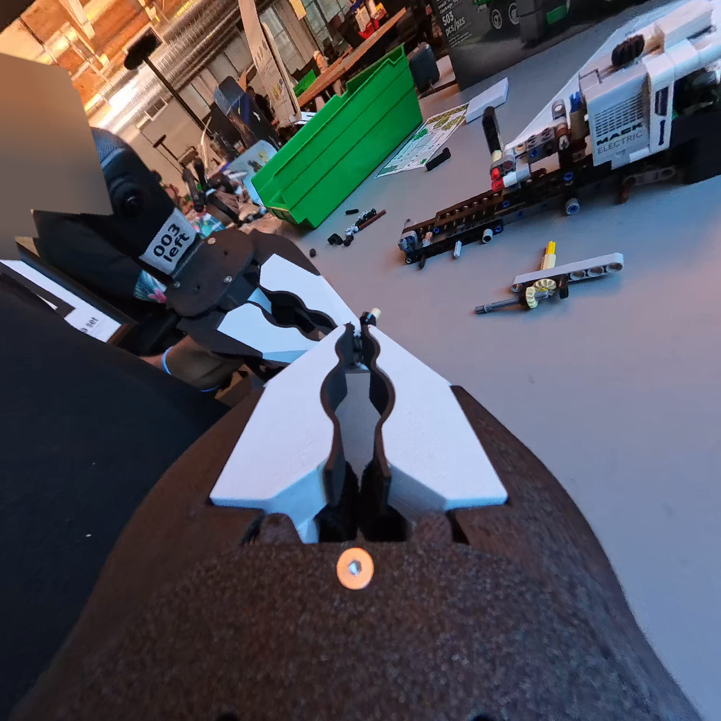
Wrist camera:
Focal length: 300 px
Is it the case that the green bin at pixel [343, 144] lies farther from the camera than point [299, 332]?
yes
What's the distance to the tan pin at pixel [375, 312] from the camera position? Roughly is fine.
160 mm
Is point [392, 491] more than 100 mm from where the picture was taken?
no
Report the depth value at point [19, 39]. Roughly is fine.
3711 mm
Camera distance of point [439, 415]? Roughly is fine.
84 mm
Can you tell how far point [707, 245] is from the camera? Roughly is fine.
149 mm
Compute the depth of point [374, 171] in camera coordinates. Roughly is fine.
513 mm
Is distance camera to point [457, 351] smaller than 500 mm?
yes
